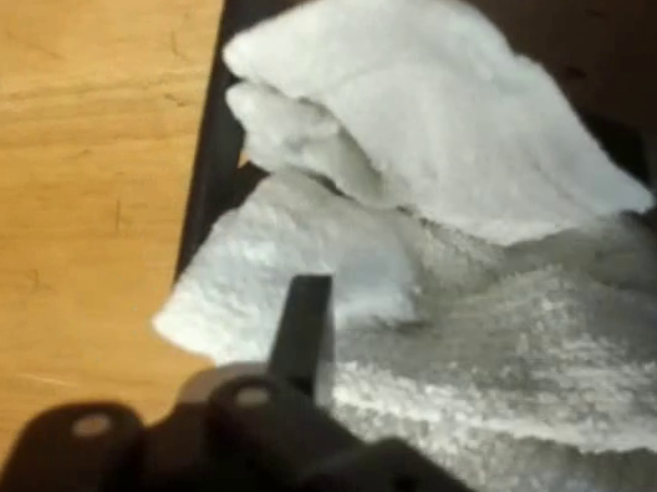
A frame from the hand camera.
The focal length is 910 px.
Prompt: nearer the camera? the towel seen at (458, 119) or the spot at pixel (174, 454)
Response: spot at pixel (174, 454)

Prompt: What's the z-distance of the spot at pixel (8, 354) from the camera in cm?
Response: 47.3

Prompt: Looking at this photo, would you say the spot at pixel (580, 65) is nearer to the camera than the spot at pixel (266, 404)? Reply YES or NO.
Response: NO

Prompt: Is the spot at pixel (56, 300) at a shallower depth than the spot at pixel (173, 461)? Reply YES or NO.
Response: NO

